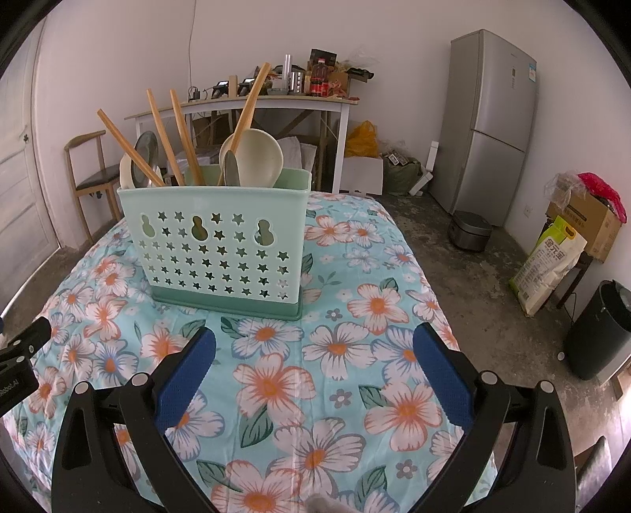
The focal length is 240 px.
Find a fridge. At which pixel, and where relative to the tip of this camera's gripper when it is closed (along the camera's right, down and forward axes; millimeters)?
[493, 122], offset (1336, -1055, 1066)

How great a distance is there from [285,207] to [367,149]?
1880 millimetres

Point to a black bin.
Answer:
[600, 332]

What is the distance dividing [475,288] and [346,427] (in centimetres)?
124.6

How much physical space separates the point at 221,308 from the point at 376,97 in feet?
7.21

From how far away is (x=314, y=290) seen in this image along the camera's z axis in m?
0.28

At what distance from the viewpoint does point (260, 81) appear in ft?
0.50

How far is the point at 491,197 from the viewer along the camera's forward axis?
1538mm

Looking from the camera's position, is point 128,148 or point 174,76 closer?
point 128,148

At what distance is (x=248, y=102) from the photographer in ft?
0.53

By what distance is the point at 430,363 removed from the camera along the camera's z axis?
3.25 inches

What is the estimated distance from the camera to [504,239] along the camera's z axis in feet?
5.18

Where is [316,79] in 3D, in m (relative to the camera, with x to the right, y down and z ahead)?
(0.025, -1.043, 1.117)

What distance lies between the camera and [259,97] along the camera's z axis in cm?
80.6

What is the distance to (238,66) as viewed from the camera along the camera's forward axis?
1.66m

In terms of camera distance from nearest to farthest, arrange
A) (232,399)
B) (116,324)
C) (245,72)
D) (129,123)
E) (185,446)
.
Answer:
(185,446) → (232,399) → (116,324) → (129,123) → (245,72)

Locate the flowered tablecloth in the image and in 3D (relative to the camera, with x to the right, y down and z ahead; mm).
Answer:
(335, 355), at (21, 87, 212)

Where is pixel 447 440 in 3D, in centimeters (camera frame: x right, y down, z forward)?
(11.5, 15.3, 14.1)

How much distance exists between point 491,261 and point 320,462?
5.475 feet

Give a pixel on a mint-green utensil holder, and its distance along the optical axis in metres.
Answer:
(221, 253), 0.209 metres

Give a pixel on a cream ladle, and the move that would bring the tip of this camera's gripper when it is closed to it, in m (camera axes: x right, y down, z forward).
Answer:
(256, 158), offset (-0.050, -0.126, 0.067)

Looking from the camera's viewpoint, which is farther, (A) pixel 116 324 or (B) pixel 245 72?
(B) pixel 245 72
